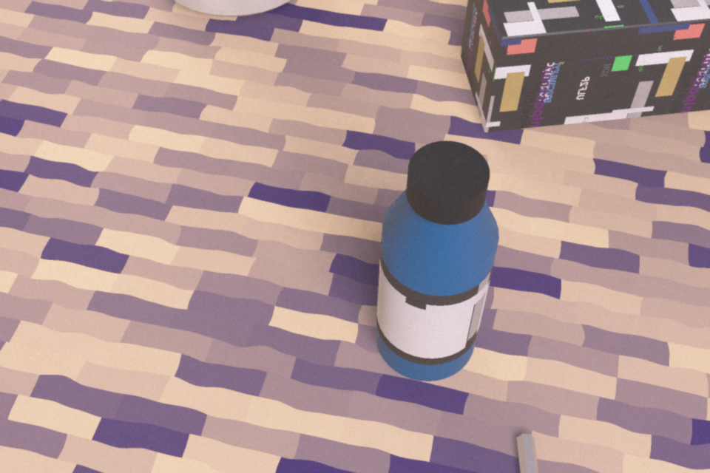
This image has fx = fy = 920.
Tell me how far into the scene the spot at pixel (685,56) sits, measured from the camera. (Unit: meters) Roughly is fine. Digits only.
0.48
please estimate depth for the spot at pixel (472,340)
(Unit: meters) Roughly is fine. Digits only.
0.40
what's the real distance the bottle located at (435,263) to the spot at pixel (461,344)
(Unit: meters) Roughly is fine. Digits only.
0.06
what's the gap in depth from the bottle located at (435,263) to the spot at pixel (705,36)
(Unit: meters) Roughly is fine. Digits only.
0.13
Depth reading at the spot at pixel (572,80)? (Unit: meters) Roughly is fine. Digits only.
0.48
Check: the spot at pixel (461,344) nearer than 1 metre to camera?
yep
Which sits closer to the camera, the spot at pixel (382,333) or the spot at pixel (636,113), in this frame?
spot at pixel (382,333)
